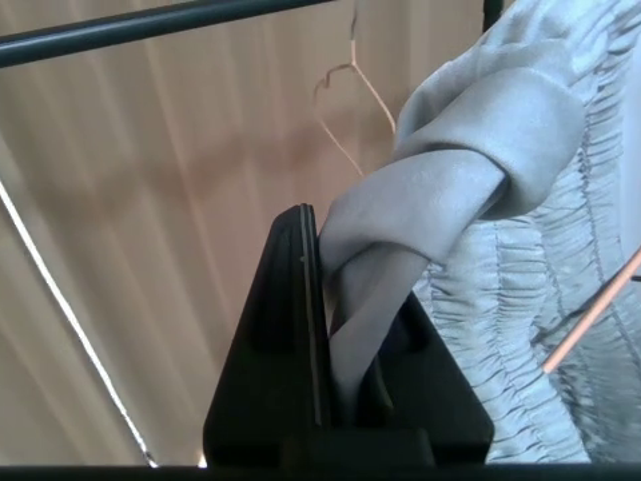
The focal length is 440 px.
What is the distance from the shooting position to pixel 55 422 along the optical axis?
82.3 centimetres

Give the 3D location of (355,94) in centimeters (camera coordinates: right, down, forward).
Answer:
(6.4, -26.9, 80.7)

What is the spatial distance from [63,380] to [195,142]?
504mm

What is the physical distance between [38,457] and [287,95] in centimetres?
85.5

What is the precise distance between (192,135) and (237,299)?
13.84 inches

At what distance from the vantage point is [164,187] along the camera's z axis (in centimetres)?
70.5

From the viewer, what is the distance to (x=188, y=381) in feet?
3.01

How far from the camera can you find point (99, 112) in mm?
608

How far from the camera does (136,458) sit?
94.8 centimetres

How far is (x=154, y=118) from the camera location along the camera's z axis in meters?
0.66

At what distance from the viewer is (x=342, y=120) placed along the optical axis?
81.7cm

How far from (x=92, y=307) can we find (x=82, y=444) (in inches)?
13.76

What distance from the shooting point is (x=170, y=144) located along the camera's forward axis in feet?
2.24

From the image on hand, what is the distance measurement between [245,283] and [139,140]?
351 mm

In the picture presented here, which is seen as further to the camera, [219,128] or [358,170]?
[358,170]

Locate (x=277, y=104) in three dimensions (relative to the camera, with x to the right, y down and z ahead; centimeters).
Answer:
(-7.5, -23.3, 74.3)

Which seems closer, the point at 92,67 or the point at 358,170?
the point at 92,67

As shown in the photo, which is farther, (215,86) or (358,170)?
(358,170)

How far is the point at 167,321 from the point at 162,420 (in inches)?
10.56

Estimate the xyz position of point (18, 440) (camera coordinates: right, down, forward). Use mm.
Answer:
(-587, 388, 797)

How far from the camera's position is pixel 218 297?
855mm
